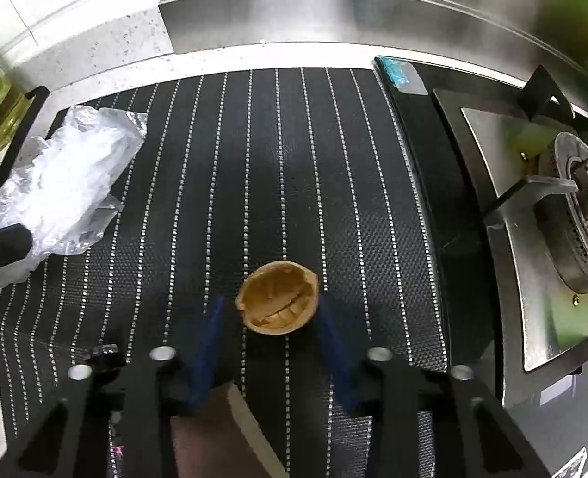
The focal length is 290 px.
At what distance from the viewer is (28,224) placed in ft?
0.294

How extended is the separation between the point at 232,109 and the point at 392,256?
0.464 ft

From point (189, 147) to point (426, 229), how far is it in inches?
6.10

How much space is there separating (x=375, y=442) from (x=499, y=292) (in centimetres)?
12.7

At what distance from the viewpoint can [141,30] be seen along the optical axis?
0.176 metres

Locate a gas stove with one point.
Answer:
(583,218)

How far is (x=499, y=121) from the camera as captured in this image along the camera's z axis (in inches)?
6.85

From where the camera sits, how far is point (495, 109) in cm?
18.0

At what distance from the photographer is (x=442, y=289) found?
139 millimetres

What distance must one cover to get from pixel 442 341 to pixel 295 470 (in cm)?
10.0

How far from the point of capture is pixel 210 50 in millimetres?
210

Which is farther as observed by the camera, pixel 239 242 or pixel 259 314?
pixel 239 242

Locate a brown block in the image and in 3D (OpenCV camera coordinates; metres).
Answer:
(232, 453), at (-0.022, 0.086, 0.088)

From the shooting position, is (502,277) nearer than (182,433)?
No

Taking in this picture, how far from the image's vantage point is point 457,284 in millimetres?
138

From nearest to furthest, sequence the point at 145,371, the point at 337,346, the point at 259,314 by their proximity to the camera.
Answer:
the point at 145,371, the point at 337,346, the point at 259,314

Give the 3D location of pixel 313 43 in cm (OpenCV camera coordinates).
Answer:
(2.2, -17.5, 21.3)

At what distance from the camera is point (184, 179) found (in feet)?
0.529

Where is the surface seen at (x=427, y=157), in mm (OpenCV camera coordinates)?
(88, -52, 165)
